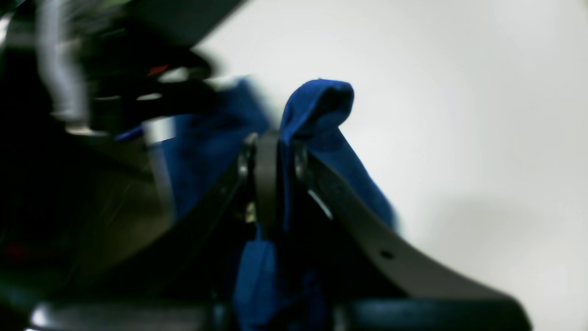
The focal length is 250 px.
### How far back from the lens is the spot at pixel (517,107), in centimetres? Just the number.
17.1

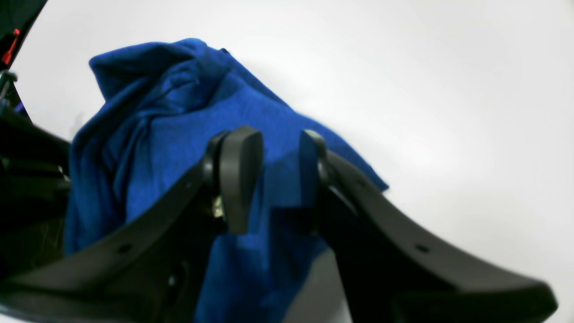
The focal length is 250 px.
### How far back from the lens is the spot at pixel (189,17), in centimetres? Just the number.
20.4

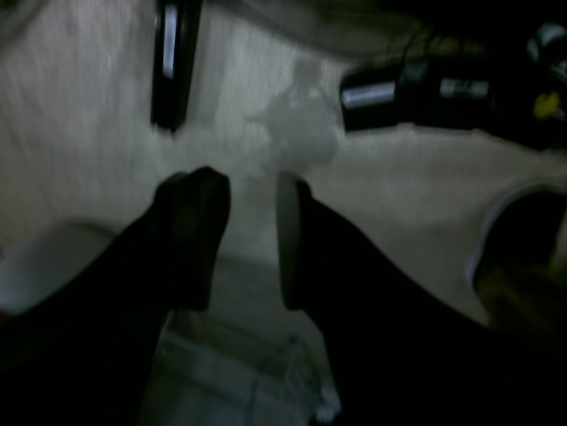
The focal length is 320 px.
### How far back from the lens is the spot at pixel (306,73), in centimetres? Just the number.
51.7

